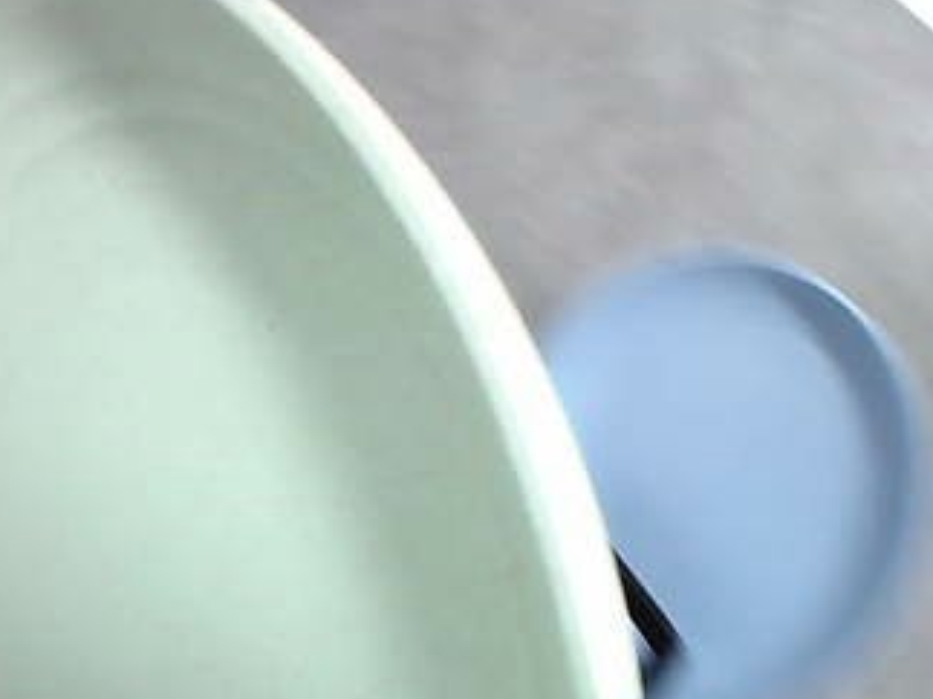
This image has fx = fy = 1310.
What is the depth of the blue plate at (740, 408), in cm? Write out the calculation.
Actual size ~ 18.6 cm
Edge pixels: (691, 248), (827, 684)
Size in the image = sqrt((827 - 691)**2 + (684 - 248)**2) = 457 px
Depth = focal length * actual size / size in the image = 1310 * 18.6 / 457 = 53.3 cm
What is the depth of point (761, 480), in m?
0.550
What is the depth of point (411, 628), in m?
0.166
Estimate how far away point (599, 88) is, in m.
0.846
